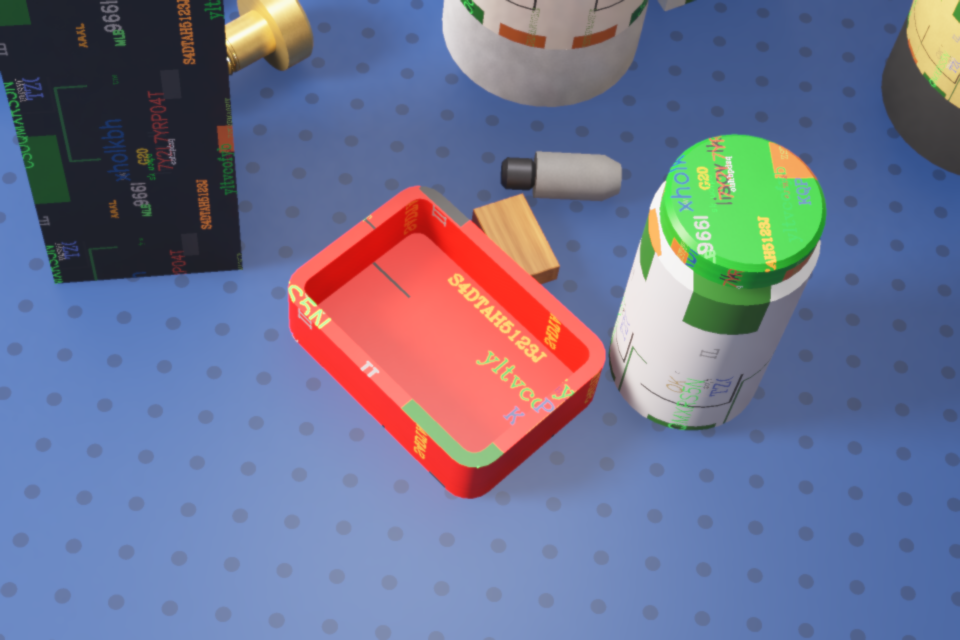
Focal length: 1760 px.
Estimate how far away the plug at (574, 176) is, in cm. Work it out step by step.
Actual size ≈ 4.9 cm
Endpoints: (501, 173), (620, 179)
Size in the image = √((620 − 501)² + (179 − 173)²) = 119 px
Depth = focal length × actual size ÷ size in the image = 1760 × 4.9 ÷ 119 = 72.5 cm
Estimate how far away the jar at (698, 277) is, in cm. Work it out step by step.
Actual size ≈ 5.9 cm
Endpoints: (636, 256), (794, 309)
Size in the image = √((794 − 636)² + (309 − 256)²) = 167 px
Depth = focal length × actual size ÷ size in the image = 1760 × 5.9 ÷ 167 = 62.2 cm
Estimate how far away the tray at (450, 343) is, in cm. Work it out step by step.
Actual size ≈ 11.4 cm
Endpoints: (342, 236), (548, 439)
Size in the image = √((548 − 342)² + (439 − 236)²) = 289 px
Depth = focal length × actual size ÷ size in the image = 1760 × 11.4 ÷ 289 = 69.4 cm
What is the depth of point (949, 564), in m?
0.676
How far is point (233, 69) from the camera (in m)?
0.742
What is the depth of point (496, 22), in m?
0.728
